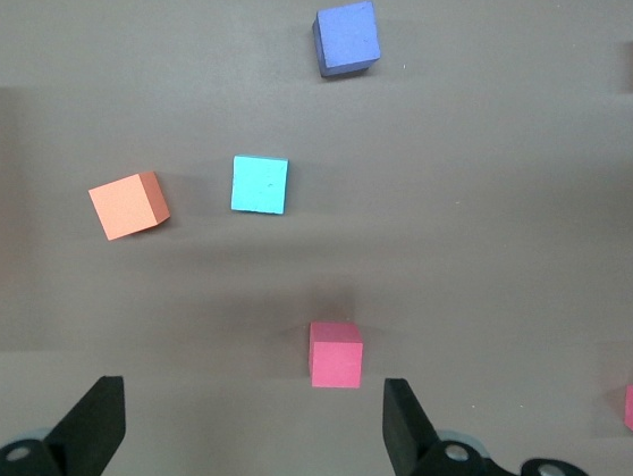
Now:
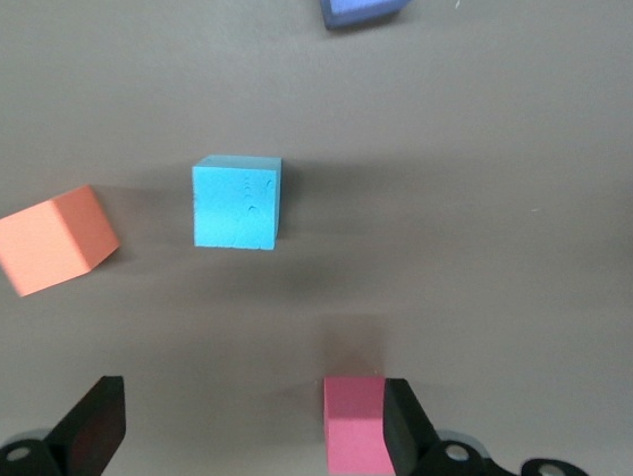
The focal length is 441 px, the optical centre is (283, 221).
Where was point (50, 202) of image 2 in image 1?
[136, 176]
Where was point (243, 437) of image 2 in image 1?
[247, 371]
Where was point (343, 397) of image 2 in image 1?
[324, 332]
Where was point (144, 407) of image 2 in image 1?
[174, 343]
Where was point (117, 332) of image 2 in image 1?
[161, 282]
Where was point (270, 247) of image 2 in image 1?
[281, 212]
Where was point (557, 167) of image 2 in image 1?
[470, 174]
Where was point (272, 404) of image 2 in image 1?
[271, 344]
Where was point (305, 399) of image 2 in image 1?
[296, 340]
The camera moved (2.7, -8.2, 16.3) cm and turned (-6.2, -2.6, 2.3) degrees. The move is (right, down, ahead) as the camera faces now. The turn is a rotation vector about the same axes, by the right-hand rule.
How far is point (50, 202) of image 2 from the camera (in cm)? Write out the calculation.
Match in image 1: (136, 176)
Lens distortion: small
Corrected for the turn = (136, 176) rotated by (6.2, 2.6, -2.3) degrees = (153, 134)
Parallax in x = 153 - 50 = 103 px
Pixels from centre = 153 - 283 = -130 px
Depth = (focal length * move right - pixels from centre * move ahead) / parallax = (441 * 2.7 - (-130) * 16.3) / 103 = (1190.7 - (-2119)) / 103 = 3309.7 / 103 = 32.1 cm
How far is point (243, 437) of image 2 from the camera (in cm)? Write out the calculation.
Match in image 1: (247, 371)
Lens distortion: small
Corrected for the turn = (247, 371) rotated by (6.2, 2.6, -2.3) degrees = (273, 320)
Parallax in y = 320 - 437 = -117 px
Pixels from centre = 320 - 221 = 99 px
Depth = (focal length * move down - pixels from centre * move ahead) / parallax = (441 * (-8.2) - 99 * 16.3) / (-117) = (-3616.2 - 1613.7) / (-117) = -5229.9 / (-117) = 44.7 cm
